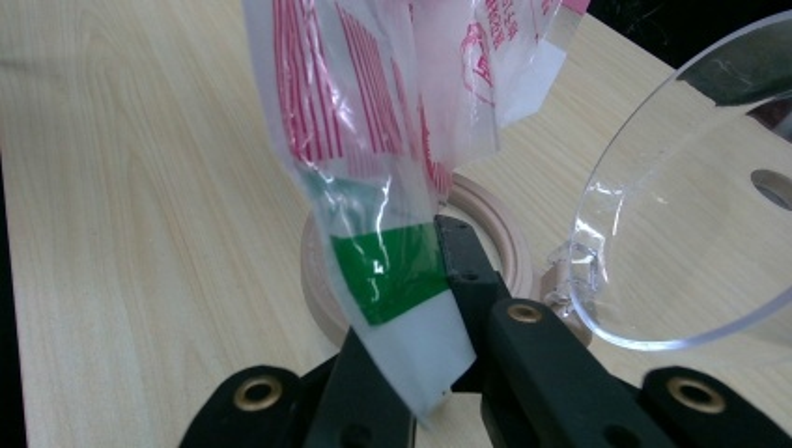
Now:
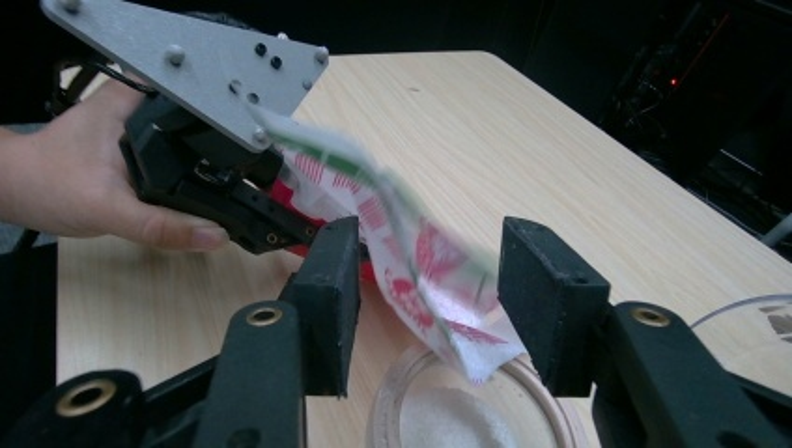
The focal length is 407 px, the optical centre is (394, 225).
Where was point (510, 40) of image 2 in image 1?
out of view
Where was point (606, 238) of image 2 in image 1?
[585, 116]
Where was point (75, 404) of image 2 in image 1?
on the gripper
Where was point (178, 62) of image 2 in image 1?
out of view
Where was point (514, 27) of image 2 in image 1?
out of view
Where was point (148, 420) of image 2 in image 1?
on the gripper
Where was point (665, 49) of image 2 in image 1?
out of view
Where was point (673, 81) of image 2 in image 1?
out of view
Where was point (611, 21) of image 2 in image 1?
out of view
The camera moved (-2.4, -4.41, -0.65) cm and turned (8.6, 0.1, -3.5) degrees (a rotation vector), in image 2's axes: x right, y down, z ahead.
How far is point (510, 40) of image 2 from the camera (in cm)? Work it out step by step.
Match in image 1: out of view, so can't triangulate
Depth by eye ≈ 150.9 cm
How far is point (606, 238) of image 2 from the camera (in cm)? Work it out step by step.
Match in image 1: (585, 116)
Lens distortion: small
Corrected for the turn = (585, 116) rotated by (-8.6, -0.1, 3.5) degrees = (583, 191)
Disparity in y = 191 - 238 = -47 px
Pixels from centre = 191 - 225 = -34 px
Depth = (focal length * move down - pixels from centre * move ahead) / disparity = (407 * (-4.41) - (-34) * (-0.65)) / (-47) = (-1794.87 - 22.1) / (-47) = -1816.97 / (-47) = 38.7 cm
